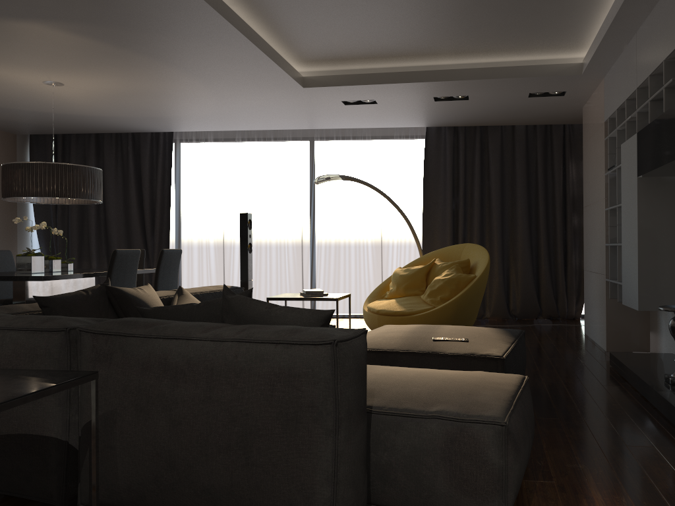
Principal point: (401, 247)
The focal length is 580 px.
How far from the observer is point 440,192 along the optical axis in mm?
7559

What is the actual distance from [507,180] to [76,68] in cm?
497

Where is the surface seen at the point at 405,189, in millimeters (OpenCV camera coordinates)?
(62, -793, 7948)

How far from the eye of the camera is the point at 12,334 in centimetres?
221

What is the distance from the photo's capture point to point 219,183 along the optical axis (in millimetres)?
8021

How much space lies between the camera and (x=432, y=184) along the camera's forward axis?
756 cm

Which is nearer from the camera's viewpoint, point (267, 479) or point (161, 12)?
point (267, 479)

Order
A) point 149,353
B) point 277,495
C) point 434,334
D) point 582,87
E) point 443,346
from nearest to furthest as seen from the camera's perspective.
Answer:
point 277,495 → point 149,353 → point 443,346 → point 434,334 → point 582,87

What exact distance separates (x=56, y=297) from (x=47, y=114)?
463cm

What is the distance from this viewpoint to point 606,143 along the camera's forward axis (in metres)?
5.29

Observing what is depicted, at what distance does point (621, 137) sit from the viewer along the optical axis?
15.7ft

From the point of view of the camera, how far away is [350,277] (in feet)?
25.9

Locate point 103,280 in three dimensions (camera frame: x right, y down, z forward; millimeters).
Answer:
(-4049, 450, 7876)

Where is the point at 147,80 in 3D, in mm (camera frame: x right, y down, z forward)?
(-2308, -1519, 5287)

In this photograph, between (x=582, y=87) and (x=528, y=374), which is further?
(x=582, y=87)

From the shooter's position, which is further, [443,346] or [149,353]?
[443,346]

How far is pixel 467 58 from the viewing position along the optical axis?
530cm

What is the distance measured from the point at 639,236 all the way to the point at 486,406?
262cm

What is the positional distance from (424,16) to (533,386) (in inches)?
110

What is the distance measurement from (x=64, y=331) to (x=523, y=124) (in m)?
6.12

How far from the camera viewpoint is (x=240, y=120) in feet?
22.8

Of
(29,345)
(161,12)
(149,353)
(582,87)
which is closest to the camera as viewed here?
(149,353)

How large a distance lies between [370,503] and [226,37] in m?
3.45
